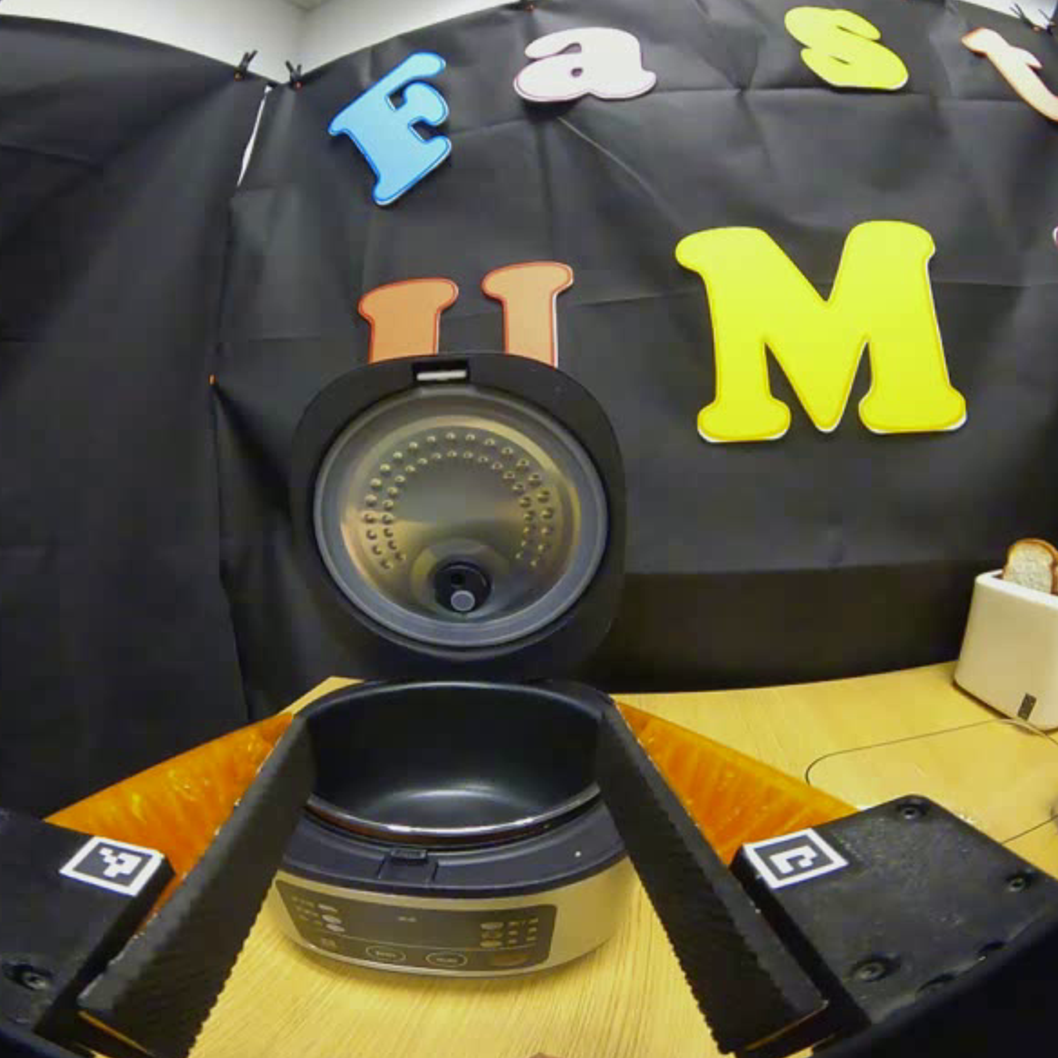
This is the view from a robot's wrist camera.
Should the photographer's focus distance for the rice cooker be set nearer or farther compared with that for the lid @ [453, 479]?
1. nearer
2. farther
1

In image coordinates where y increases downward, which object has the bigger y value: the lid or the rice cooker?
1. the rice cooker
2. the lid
1

